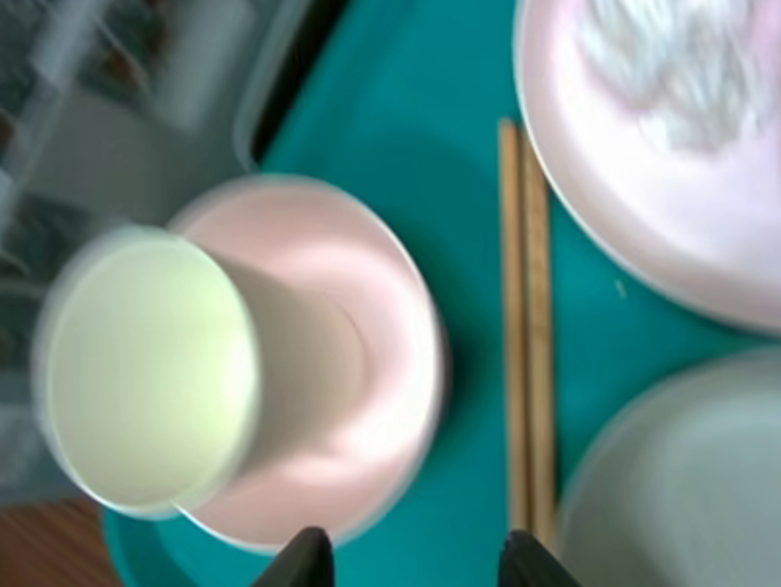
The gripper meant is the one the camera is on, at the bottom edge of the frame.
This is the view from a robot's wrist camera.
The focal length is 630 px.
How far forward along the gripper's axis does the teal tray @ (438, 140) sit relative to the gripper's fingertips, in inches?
6.8 in more.

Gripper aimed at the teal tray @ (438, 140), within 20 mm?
No.

